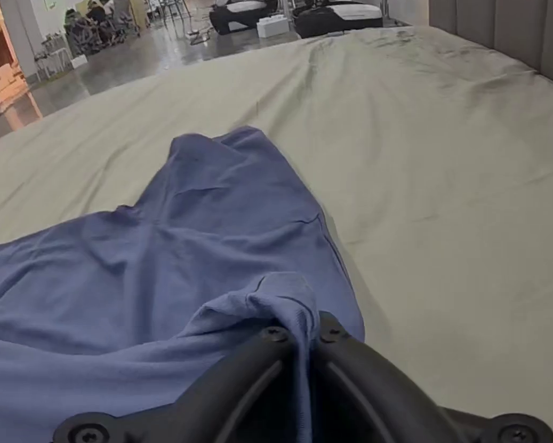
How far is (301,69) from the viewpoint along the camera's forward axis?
583 millimetres

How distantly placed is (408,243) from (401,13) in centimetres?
317.2

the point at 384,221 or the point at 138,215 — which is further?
the point at 138,215

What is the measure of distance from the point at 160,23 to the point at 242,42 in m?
4.358

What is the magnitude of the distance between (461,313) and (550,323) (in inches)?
3.04

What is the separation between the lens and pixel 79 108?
0.740 meters

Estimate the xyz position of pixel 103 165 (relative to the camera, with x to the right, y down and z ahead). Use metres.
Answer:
(-0.282, -0.084, 0.437)

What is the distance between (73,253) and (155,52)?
13.966 ft

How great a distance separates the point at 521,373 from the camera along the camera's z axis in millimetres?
144

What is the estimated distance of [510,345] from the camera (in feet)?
0.524

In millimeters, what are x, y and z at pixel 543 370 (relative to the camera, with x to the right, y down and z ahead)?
(178, 110, 138)

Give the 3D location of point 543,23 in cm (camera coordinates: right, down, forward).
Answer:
(56.2, -40.7, 37.1)

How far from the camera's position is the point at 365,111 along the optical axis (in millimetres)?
410

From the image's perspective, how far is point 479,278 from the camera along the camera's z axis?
20.2cm

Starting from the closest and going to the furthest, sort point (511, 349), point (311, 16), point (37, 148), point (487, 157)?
point (511, 349), point (487, 157), point (37, 148), point (311, 16)

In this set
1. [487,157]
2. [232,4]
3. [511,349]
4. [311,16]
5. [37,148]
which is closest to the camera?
[511,349]

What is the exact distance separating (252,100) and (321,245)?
0.352 metres

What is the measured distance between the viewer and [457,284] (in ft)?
0.670

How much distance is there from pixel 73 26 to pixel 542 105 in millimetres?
7309

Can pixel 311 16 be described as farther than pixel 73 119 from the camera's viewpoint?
Yes

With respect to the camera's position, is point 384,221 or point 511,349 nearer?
point 511,349

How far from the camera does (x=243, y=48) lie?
2670 mm

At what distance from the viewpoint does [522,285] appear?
18.5 centimetres
